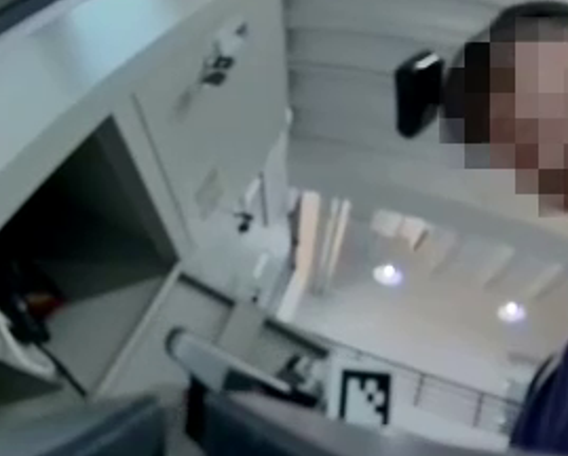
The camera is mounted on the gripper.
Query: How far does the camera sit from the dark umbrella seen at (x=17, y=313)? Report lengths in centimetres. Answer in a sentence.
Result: Along the camera's viewing axis, the dark umbrella seen at (x=17, y=313) is 27.3 centimetres out.
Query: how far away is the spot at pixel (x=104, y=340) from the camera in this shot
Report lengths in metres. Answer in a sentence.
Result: The spot at pixel (x=104, y=340) has a depth from the camera of 0.376 metres.
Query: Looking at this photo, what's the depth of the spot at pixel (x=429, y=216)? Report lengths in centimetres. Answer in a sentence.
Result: From the lens, the spot at pixel (x=429, y=216) is about 188.5 centimetres away.
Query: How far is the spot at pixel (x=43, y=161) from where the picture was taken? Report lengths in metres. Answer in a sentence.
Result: The spot at pixel (x=43, y=161) sits 0.179 metres from the camera.
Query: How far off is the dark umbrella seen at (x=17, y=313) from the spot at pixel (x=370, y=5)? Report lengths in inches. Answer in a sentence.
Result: The segment joining the spot at pixel (x=370, y=5) and the dark umbrella seen at (x=17, y=313) has a length of 63.1 inches.
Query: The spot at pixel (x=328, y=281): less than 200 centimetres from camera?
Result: No.
